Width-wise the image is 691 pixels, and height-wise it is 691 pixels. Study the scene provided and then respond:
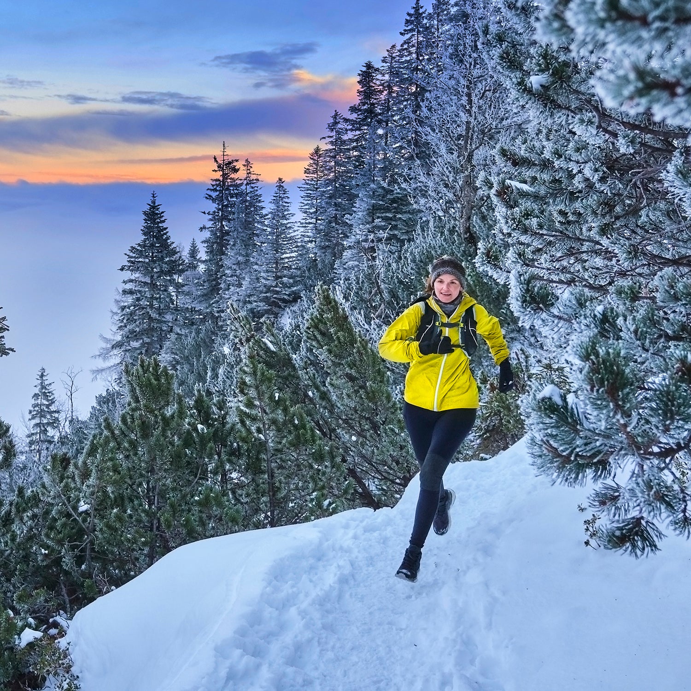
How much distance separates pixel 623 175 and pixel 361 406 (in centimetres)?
492

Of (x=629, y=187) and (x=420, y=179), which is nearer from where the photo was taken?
(x=629, y=187)

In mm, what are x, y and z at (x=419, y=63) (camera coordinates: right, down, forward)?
(5537, -21096, 38094)

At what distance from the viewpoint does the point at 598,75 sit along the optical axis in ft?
3.78

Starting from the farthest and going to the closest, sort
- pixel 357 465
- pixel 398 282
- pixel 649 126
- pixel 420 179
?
pixel 420 179 → pixel 398 282 → pixel 357 465 → pixel 649 126

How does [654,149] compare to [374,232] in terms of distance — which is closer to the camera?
[654,149]

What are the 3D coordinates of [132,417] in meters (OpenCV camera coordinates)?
(-2.79, 0.94, 6.65)

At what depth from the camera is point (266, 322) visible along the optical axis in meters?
8.52

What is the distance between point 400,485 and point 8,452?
563cm

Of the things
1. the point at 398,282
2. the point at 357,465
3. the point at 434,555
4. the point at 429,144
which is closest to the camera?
the point at 434,555

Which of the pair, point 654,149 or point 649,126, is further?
point 649,126

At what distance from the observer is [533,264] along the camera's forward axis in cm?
347

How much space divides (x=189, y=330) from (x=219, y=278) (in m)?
9.12

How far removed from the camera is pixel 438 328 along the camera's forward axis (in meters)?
3.73

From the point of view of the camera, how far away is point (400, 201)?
30.4 meters

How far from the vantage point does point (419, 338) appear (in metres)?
3.75

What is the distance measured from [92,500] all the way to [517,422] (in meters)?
5.97

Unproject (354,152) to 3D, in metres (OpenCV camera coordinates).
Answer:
(0.70, -15.85, 41.81)

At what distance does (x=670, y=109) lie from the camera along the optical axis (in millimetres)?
1027

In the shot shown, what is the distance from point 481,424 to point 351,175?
35.3 meters

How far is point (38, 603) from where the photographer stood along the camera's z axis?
4.90 m

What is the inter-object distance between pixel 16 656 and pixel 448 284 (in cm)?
457

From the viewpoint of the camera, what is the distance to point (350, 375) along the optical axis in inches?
306
